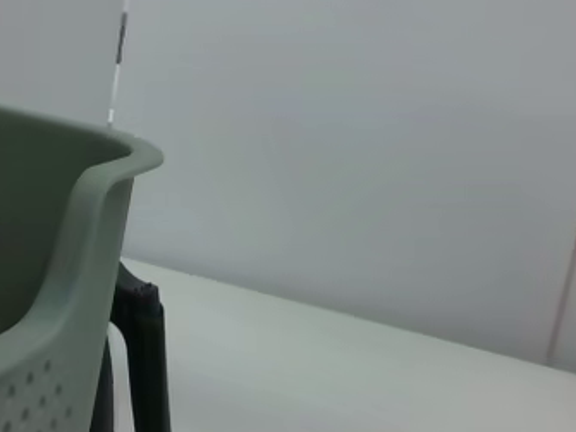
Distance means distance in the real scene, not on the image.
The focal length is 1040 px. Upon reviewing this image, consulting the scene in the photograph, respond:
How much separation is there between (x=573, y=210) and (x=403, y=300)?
14.7 centimetres

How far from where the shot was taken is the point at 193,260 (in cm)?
89.7

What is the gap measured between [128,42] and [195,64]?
0.202 feet

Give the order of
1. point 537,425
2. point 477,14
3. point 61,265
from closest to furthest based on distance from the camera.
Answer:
point 61,265
point 537,425
point 477,14

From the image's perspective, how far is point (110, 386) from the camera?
1.607 feet

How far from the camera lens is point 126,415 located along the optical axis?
21.88 inches

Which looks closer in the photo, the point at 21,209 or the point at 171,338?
the point at 21,209

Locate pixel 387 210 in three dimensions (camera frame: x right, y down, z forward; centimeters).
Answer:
(7.9, -0.4, 85.0)

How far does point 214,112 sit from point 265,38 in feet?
0.24

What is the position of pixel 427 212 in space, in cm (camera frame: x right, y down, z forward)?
(10.9, -0.3, 84.3)

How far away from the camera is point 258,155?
0.86 meters

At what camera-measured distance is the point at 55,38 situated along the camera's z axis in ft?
2.50

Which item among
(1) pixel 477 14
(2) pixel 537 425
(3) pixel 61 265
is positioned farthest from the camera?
(1) pixel 477 14

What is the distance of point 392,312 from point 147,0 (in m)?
0.33

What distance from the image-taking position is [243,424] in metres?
0.61

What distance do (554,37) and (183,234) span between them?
0.33m

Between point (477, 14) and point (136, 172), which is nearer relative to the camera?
point (136, 172)

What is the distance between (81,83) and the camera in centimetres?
82.0

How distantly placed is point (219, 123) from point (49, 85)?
15.8 cm

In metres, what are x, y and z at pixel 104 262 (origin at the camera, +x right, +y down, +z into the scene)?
(-0.052, 0.013, 0.291)

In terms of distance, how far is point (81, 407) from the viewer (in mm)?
307

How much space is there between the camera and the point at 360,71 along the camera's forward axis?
32.80 inches

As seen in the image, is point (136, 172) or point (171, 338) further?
point (171, 338)
